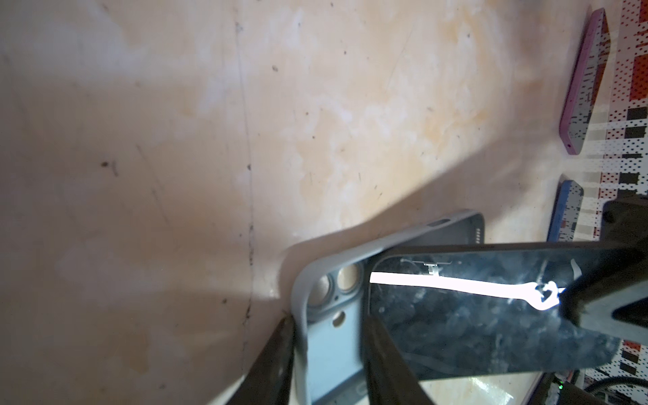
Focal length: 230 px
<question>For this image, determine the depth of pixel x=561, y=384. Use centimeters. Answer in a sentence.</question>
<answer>The estimated depth of pixel x=561, y=384 from the camera is 32 centimeters.</answer>
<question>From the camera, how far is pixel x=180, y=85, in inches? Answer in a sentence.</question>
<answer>The range from the camera to pixel x=180, y=85 is 3 inches.</answer>
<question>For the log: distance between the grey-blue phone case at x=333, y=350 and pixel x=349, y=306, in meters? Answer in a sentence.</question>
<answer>In the real scene, the grey-blue phone case at x=333, y=350 and pixel x=349, y=306 are separated by 0.02 meters, point to point.</answer>
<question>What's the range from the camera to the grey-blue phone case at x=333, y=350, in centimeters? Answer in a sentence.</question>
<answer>The estimated depth of the grey-blue phone case at x=333, y=350 from the camera is 11 centimeters.</answer>
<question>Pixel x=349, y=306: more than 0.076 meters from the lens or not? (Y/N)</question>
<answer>Y</answer>
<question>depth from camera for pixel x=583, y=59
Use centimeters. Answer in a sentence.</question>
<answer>In camera coordinates, pixel x=583, y=59 has a depth of 26 centimeters.</answer>
